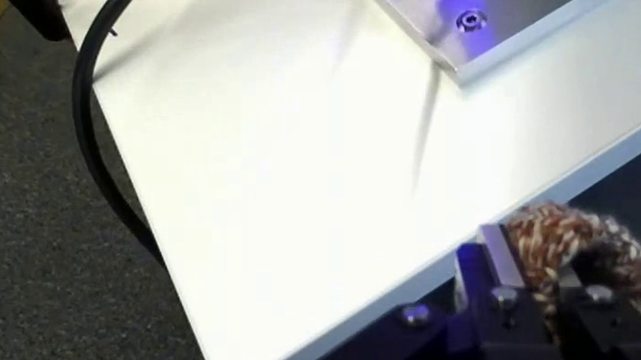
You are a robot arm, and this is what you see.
<question>How far away from the viewer does the surface at (357,177) sit?</question>
<answer>12.3 in.</answer>
<question>Where along the depth axis is the surface at (325,46), counting from the camera?</question>
<answer>About 14.7 in.</answer>
<question>Is the camera closer to the surface at (432,252) than to the surface at (55,58)? (yes/no)</question>
<answer>yes</answer>
<question>How far back from the lens is the surface at (416,19)?</question>
<answer>It's roughly 13.8 in from the lens.</answer>
<question>depth from camera for the surface at (90,132)</question>
<answer>The depth is 17.0 in.</answer>
<question>Find the real distance, not the image one, between the surface at (90,132) and the surface at (450,90).</question>
<answer>I'd say 9.5 in.</answer>
<question>Is the surface at (450,90) less than 6 in out from the lens? (yes/no)</question>
<answer>no</answer>
<question>What's the as-the-crow-flies distance from the surface at (432,252) to the surface at (357,177)?</question>
<answer>It comes to 2.3 in.</answer>
